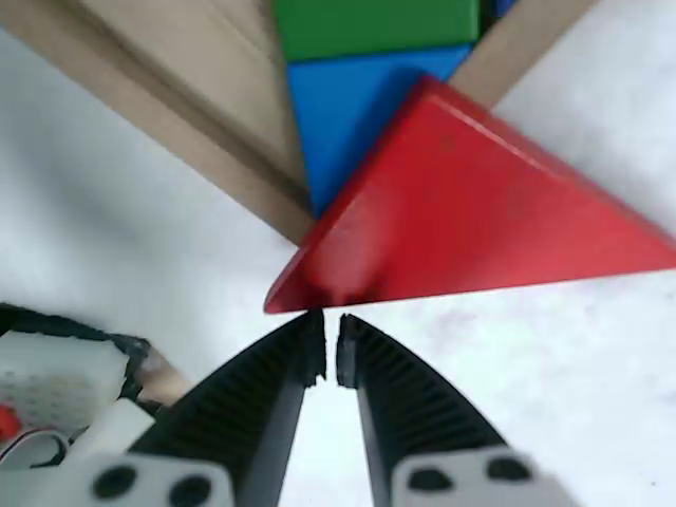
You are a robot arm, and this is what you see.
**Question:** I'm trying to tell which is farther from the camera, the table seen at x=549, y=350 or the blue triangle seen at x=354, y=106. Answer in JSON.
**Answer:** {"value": "table"}

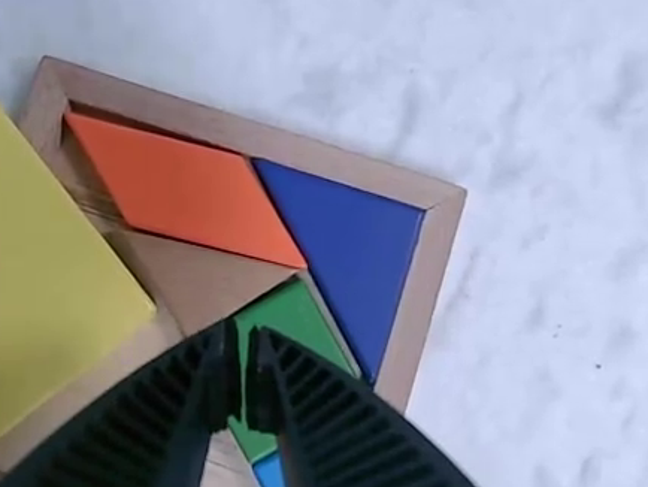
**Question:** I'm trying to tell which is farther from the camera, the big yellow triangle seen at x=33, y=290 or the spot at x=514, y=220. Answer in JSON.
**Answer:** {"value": "spot at x=514, y=220"}

